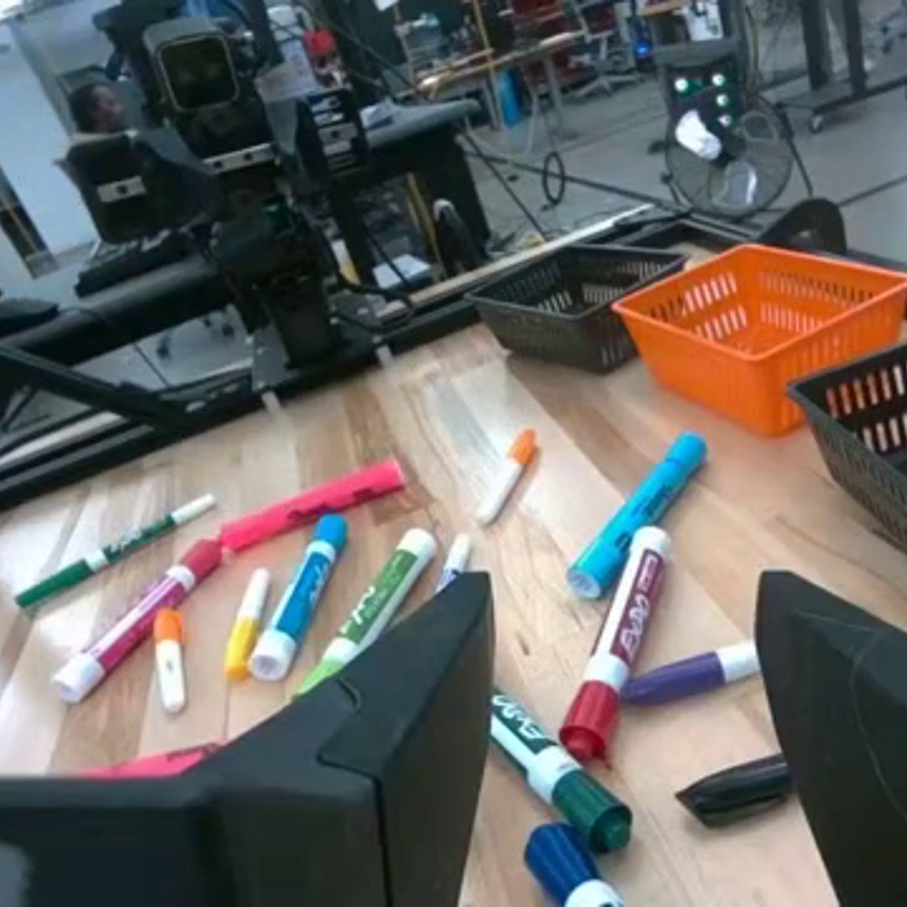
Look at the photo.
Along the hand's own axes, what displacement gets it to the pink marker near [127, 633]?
It's 238mm left, 187mm down and 279mm forward.
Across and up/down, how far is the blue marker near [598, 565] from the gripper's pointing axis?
Go 12mm right and 121mm down.
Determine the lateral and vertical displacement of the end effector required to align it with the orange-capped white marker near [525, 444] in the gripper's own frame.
It's 25mm left and 113mm down.
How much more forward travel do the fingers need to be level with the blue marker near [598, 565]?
Looks like 234mm.
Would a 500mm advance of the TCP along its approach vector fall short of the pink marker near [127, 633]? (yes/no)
No
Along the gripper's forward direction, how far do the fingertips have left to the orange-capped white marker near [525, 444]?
About 375mm.
